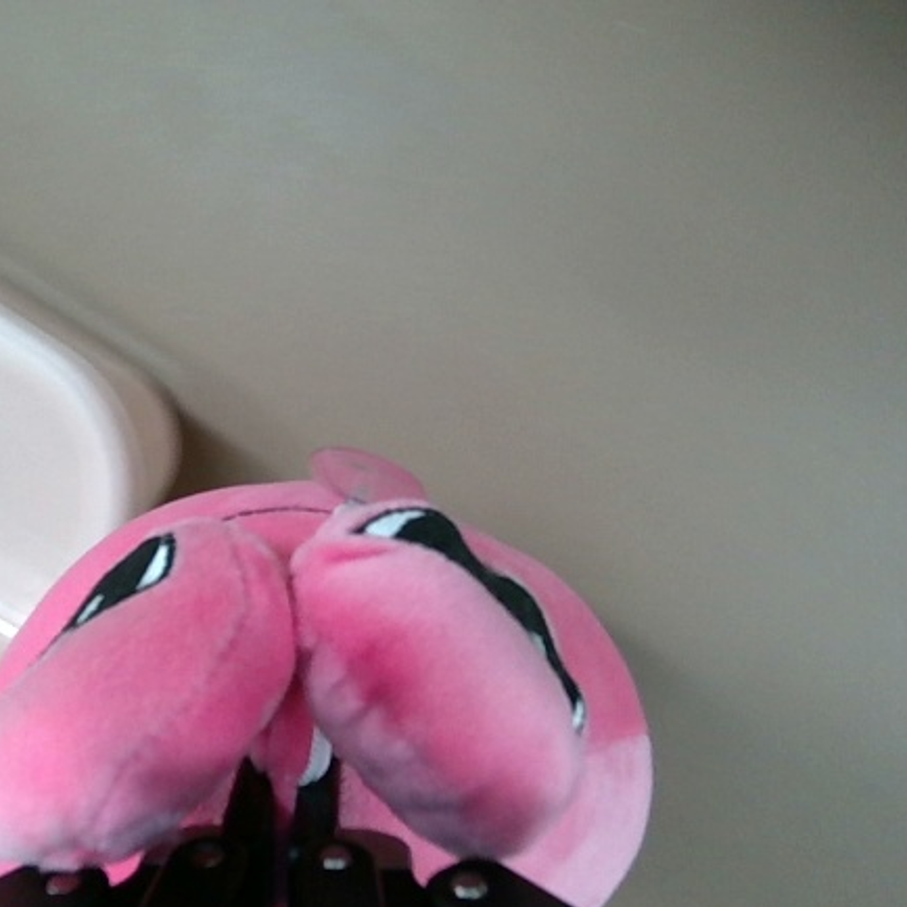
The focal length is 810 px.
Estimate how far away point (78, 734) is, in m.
0.111
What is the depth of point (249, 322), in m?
0.430
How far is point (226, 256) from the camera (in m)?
0.423
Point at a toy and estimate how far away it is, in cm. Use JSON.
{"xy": [291, 625], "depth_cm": 13.3}
